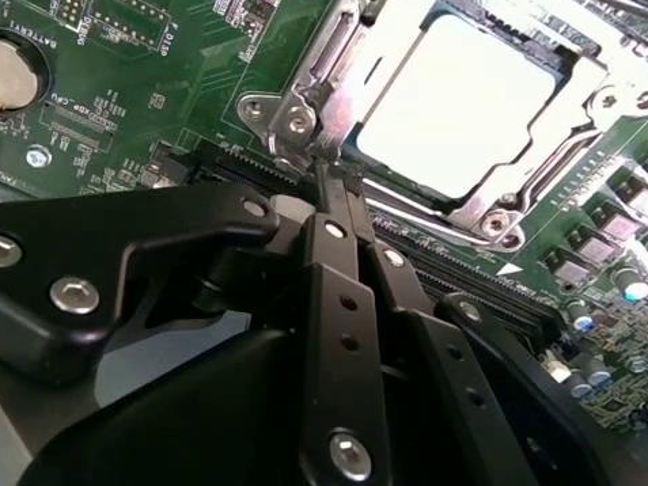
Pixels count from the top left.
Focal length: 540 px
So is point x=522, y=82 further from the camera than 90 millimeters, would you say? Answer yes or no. Yes
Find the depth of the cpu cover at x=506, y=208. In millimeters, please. 169 millimeters from the camera.
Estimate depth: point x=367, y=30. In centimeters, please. The depth is 13.4 centimeters.
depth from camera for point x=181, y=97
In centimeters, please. About 15.0 centimeters.
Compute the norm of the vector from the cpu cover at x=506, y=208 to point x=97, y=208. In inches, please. Just about 4.9 inches.
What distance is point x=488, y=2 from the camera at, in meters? Around 0.133 meters.
